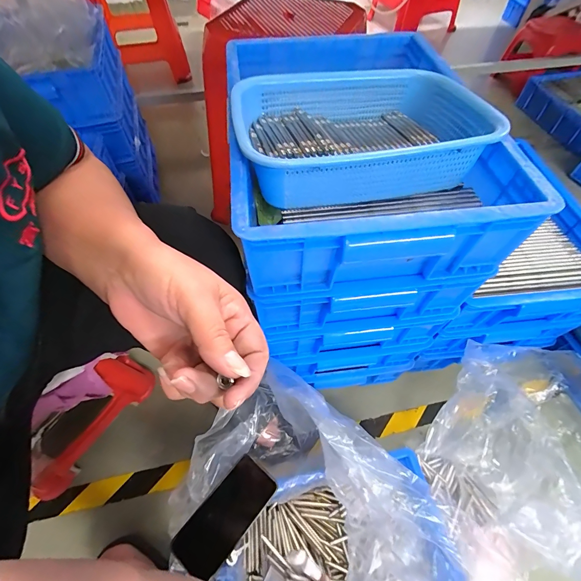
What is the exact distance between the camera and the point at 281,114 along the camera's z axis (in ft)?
1.373

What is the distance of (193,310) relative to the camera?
0.193 meters

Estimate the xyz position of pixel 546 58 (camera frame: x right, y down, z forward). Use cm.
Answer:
(115.8, -104.9, 140.1)

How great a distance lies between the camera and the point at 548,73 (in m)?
1.374

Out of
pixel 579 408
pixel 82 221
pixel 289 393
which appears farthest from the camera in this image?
pixel 579 408

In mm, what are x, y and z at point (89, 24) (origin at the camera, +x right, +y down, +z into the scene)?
(-474, -626, 731)

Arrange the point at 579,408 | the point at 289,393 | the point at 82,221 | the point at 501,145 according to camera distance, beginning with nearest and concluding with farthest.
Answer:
1. the point at 82,221
2. the point at 501,145
3. the point at 289,393
4. the point at 579,408

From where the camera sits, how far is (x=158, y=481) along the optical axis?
0.603 meters

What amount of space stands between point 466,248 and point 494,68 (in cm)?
162.3

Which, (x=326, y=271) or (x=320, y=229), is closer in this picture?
(x=320, y=229)

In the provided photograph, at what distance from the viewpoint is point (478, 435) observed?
1.924ft

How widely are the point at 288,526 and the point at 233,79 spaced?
709 millimetres

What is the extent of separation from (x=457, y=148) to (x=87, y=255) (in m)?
0.347

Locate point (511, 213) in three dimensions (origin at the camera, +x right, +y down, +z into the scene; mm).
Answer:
(200, -70, 281)

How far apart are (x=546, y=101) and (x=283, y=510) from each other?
1.748 meters

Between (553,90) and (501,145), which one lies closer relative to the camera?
(501,145)

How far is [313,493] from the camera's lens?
566 millimetres

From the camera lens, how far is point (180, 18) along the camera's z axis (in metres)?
1.711

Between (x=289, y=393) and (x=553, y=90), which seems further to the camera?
(x=553, y=90)

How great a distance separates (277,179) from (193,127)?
1333 millimetres

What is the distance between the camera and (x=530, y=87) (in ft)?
4.375

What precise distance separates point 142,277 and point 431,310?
396mm

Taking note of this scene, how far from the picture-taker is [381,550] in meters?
0.390
